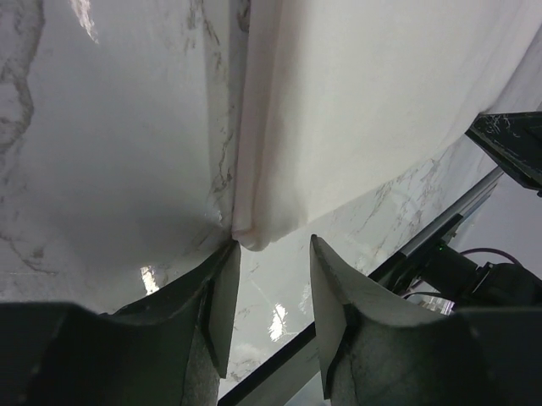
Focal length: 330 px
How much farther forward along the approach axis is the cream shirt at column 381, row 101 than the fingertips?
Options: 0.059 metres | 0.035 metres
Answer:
0.059 metres
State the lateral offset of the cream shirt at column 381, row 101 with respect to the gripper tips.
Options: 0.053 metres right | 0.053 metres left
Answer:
0.053 metres right
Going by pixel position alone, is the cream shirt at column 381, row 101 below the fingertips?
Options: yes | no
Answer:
no
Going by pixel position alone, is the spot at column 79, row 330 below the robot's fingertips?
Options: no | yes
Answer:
yes
